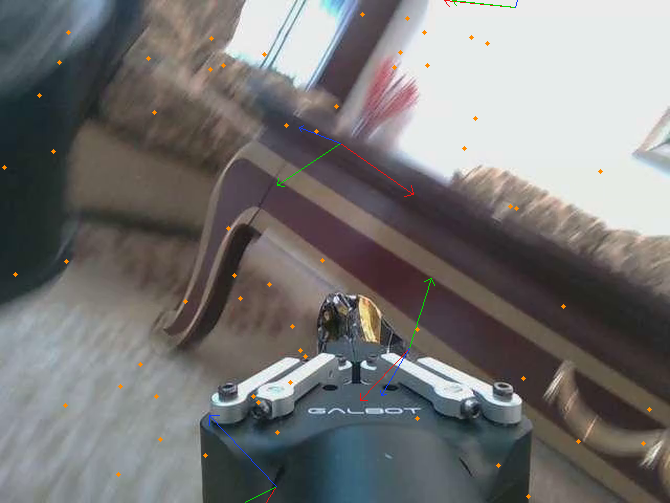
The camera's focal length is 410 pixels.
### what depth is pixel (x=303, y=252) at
About 25in.

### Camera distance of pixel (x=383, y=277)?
About 22in.

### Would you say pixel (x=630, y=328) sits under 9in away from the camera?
No.

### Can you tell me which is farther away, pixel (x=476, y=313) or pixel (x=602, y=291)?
Pixel (x=476, y=313).

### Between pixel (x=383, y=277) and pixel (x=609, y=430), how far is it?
About 12in.

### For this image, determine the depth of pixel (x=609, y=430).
About 17in.

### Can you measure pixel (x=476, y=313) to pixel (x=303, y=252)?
About 10in.

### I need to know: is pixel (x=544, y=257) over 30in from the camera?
No.

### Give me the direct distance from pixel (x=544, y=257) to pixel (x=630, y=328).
About 4in.

